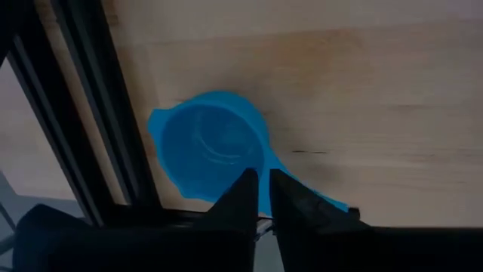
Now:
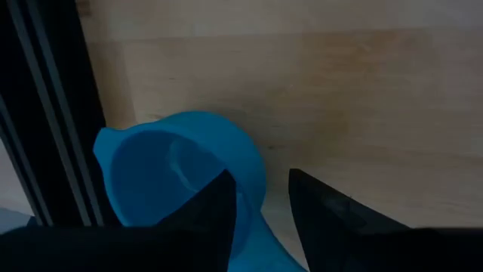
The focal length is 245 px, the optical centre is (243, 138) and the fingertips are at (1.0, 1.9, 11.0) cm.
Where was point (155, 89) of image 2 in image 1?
[175, 79]
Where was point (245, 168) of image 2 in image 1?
[258, 125]
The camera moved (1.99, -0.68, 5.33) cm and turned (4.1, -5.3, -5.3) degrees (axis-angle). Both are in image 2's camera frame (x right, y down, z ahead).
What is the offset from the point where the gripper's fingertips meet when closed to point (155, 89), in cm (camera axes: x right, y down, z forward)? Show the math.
Same point in image 1: (175, 79)
Lens distortion: small
Corrected for the turn = (175, 79) rotated by (-4.1, 5.3, 5.3) degrees = (204, 93)
Parallax in x = 204 − 155 = 49 px
Pixels from centre = 204 − 243 = -39 px
Depth = (focal length × move right − pixels from centre × move ahead) ÷ parallax = (245 × 1.99 − (-39) × 5.33) ÷ 49 = (487.55 − (-207.87)) ÷ 49 = 695.42 ÷ 49 = 14.2 cm
Right of the camera = (x − centre x) × depth ÷ focal length = (155 − 243) × 14.2 ÷ 245 = -5.1 cm
Down from the camera = (y − centre y) × depth ÷ focal length = (89 − 138) × 14.2 ÷ 245 = -2.8 cm
From the fingertips = (right, down, depth) − fingertips = (-5.1, -2.8, 14.2) − (1.0, 1.9, 11.0) = (-6.1, -4.7, 3.2) cm
Would the fingertips close on that exact spot? no
